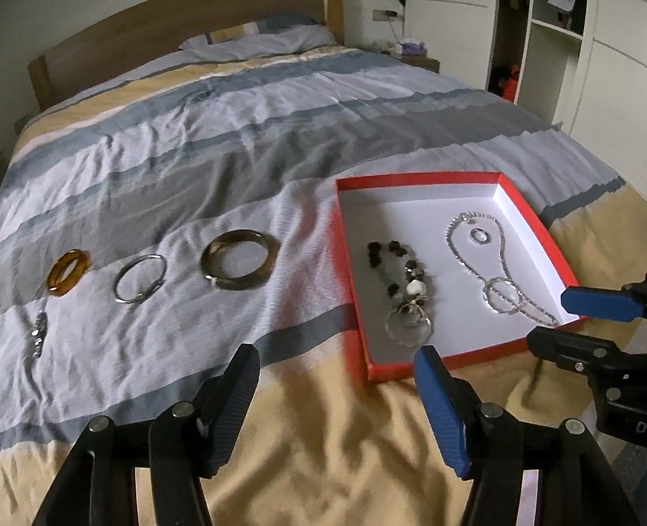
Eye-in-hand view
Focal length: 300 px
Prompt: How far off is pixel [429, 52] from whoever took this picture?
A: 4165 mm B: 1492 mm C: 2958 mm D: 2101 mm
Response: B: 1492 mm

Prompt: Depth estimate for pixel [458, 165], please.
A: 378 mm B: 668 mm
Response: A: 378 mm

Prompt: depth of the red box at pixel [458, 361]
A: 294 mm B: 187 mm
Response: B: 187 mm

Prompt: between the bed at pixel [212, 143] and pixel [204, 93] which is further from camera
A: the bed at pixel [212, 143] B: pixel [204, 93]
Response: B: pixel [204, 93]

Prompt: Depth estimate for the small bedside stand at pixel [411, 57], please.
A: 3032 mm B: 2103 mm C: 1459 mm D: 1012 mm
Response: C: 1459 mm

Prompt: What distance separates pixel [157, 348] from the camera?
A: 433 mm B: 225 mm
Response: B: 225 mm

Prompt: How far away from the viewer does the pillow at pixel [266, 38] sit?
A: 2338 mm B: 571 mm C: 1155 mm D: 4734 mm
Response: C: 1155 mm

